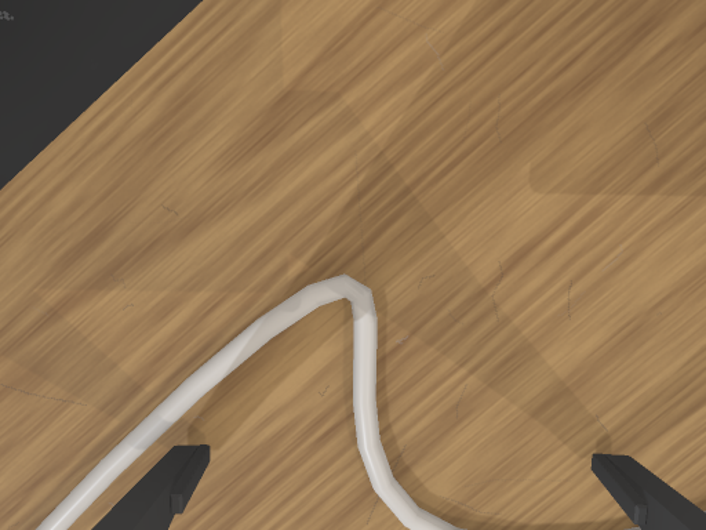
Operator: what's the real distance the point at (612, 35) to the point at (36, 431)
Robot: approx. 6.0 inches
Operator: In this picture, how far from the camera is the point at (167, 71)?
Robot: approx. 4.7 inches
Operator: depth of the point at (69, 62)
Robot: approx. 4.7 inches
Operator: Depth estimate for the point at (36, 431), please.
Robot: approx. 5.1 inches
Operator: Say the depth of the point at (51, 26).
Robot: approx. 4.7 inches
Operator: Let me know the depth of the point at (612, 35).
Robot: approx. 4.7 inches
